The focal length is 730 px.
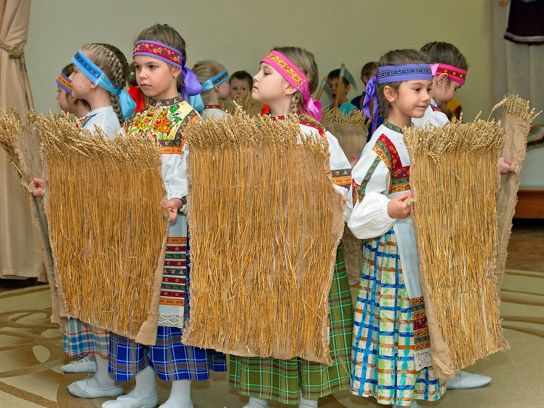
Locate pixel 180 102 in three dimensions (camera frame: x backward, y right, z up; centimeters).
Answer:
(-271, -34, 38)

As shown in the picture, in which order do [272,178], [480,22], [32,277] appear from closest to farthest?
[272,178] < [32,277] < [480,22]

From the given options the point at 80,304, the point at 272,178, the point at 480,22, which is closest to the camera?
the point at 272,178

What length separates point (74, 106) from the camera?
10.6 feet

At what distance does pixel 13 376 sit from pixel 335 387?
1.49 m

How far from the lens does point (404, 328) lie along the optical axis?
7.82 feet

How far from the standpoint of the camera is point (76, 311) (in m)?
2.64

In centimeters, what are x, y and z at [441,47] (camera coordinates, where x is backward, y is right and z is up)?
(-314, 73, 68)

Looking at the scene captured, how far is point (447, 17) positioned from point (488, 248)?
6.30m

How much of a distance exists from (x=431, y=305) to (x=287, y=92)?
2.87 feet

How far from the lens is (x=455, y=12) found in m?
8.23

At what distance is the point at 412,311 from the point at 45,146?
1.39 metres

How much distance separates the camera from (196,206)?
2.31 m

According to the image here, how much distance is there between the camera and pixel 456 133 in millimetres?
2269

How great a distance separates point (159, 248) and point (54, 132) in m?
0.55

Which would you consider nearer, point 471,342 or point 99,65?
point 471,342

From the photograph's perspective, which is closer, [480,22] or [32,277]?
[32,277]

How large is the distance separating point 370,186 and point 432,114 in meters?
0.82

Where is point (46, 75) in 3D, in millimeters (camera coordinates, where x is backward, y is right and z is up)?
(-5518, -1709, 975)

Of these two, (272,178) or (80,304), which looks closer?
(272,178)

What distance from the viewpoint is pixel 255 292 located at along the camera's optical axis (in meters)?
2.27

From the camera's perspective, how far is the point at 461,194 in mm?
2345

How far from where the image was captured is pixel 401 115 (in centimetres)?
250
